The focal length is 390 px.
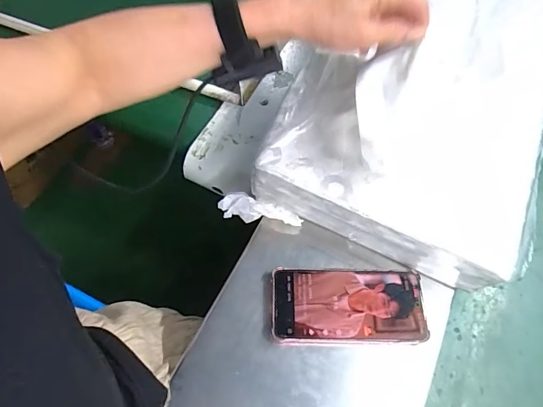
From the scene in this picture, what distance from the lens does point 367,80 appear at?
0.372 metres

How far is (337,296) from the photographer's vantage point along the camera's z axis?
424 mm

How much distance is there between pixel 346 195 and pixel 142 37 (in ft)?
0.818

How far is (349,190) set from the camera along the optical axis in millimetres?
428

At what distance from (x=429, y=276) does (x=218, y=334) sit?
9.69 inches

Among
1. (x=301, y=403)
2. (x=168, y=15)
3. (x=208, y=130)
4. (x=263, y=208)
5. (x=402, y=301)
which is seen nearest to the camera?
(x=168, y=15)

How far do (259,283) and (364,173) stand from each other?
17.1 centimetres

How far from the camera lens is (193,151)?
2.015ft

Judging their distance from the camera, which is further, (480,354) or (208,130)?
(208,130)

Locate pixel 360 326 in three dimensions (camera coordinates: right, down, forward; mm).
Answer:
(93, 129, 409)

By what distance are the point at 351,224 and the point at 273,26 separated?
8.83 inches

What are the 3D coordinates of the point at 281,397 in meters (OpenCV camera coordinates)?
(0.009, 0.191, 0.386)

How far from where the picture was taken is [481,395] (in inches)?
16.40

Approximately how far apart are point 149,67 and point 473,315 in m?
0.438

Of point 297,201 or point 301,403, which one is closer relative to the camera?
point 301,403

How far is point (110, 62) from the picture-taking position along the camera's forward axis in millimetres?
323

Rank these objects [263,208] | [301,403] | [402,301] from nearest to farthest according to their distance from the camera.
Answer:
[301,403], [402,301], [263,208]

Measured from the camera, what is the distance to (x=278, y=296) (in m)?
0.420

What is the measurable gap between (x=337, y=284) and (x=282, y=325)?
0.251 feet

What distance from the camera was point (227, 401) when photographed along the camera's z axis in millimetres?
384

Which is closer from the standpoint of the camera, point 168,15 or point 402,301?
point 168,15

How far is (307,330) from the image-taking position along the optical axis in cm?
40.6

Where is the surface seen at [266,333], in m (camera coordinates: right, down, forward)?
(-0.005, 0.139, 0.419)
